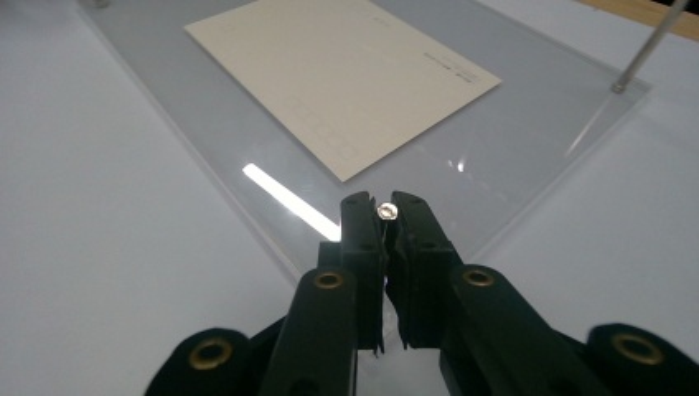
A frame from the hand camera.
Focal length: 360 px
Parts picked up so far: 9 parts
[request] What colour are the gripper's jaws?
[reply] Black
[request] Pixel (475, 271) — depth in mm? Tell me briefly.
[reply] 71 millimeters from the camera.
[request] Camera-to-small silver screw located at (384, 212) range in mm? Use a full sentence.
[reply] The small silver screw located at (384, 212) sits about 98 millimeters away.
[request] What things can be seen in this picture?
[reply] A gripper holding a small shiny metal piece, a cream card or envelope, a clear sheet with thin rods at its corners, and a pale surface underneath.
[request] Check the photo: how much farther is pixel (347, 149) than pixel (469, 254) in mm? Tell me briefly.
[reply] It's 35 millimeters deeper.
[request] How far back from the lens is pixel (614, 276) in mm? Tell me briefly.
[reply] 160 millimeters, roughly.
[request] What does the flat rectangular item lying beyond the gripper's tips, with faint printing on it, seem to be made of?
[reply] Paper or card
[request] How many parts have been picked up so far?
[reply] So far, 9 parts have been picked up.
